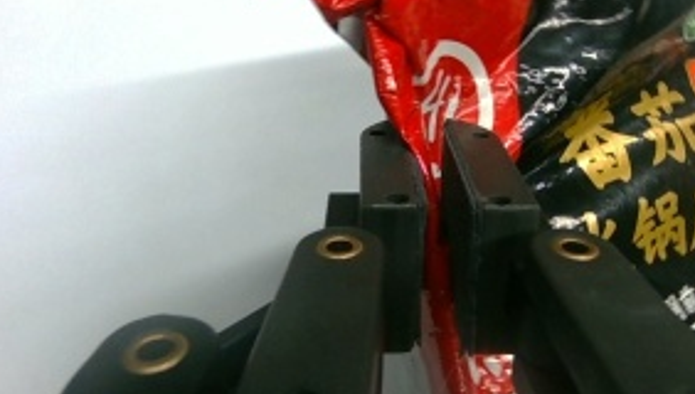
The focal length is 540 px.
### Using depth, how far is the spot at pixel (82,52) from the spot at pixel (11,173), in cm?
The actual distance between the spot at pixel (82,52) and the spot at pixel (11,173) is close to 4.8cm.

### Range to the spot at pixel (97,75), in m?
The camera is separated from the spot at pixel (97,75) by 0.180m.

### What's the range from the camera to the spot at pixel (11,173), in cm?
The distance between the lens and the spot at pixel (11,173) is 16.0cm.

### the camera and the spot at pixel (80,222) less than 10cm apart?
No

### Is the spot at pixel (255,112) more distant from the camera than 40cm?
No

